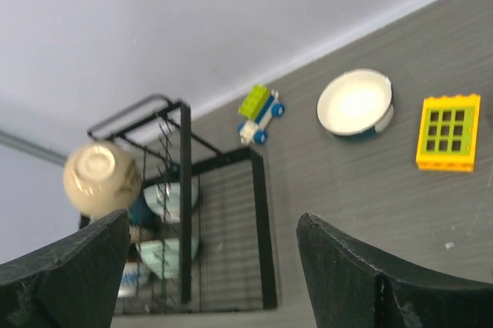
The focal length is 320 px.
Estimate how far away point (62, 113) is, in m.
0.778
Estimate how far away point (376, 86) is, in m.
0.482
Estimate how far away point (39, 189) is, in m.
0.882
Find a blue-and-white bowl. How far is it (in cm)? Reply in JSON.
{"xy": [354, 106], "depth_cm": 51.3}
